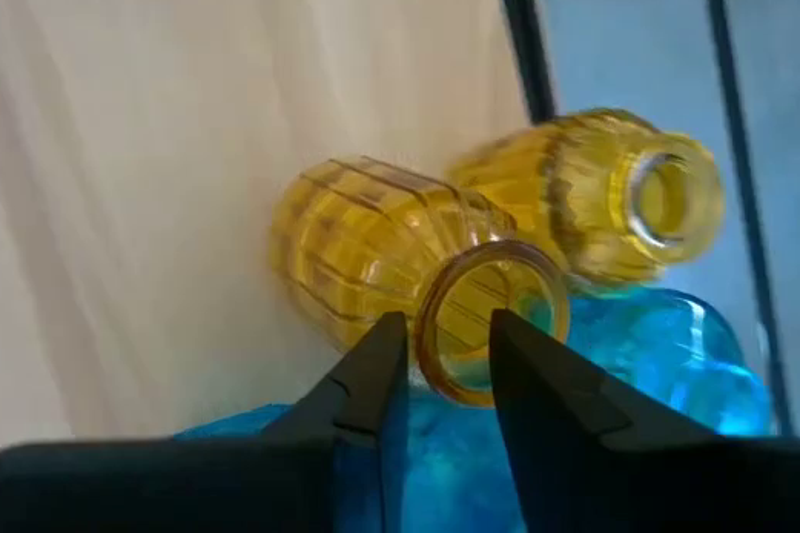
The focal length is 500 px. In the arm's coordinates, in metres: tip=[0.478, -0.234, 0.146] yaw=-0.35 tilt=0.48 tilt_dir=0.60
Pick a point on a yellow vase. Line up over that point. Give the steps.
Yellow vase: at (604, 185)
Spot straight below the gripper: (441, 344)
Error right in the image: about 0.054 m
Error up in the image: about 0.040 m
Image right, in the arm's axes = (cos(yaw), sin(yaw)) = (cos(-0.35), sin(-0.35)) = (0.939, -0.343)
Image up, in the arm's axes = (-sin(yaw), cos(yaw)) = (0.343, 0.939)
Move = error right * image right + error up * image up = 0.054 * (0.939, -0.343) + 0.040 * (0.343, 0.939) = (0.064, 0.019) m
Target = tip + move = (0.478, -0.234) + (0.064, 0.019) = (0.542, -0.215) m
Length of the move = sqrt(0.064^2 + 0.019^2) = 0.067 m
Lined up before moving (within 0.02 m)? 0.067 >= 0.02, so no
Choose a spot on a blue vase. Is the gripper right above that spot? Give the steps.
Blue vase: at (651, 334)
Spot straight below the gripper: (441, 344)
Error right in the image: about 0.078 m
Error up in the image: about -0.003 m
Image right, in the arm's axes = (cos(yaw), sin(yaw)) = (cos(-0.35), sin(-0.35)) = (0.939, -0.343)
Image up, in the arm's axes = (-sin(yaw), cos(yaw)) = (0.343, 0.939)
Move = error right * image right + error up * image up = 0.078 * (0.939, -0.343) + (-0.003) * (0.343, 0.939) = (0.072, -0.030) m
Target = tip + move = (0.478, -0.234) + (0.072, -0.030) = (0.550, -0.264) m
Length of the move = sqrt(0.072^2 + (-0.030)^2) = 0.078 m
Lined up (within 0.02 m)? 0.078 >= 0.02, so no
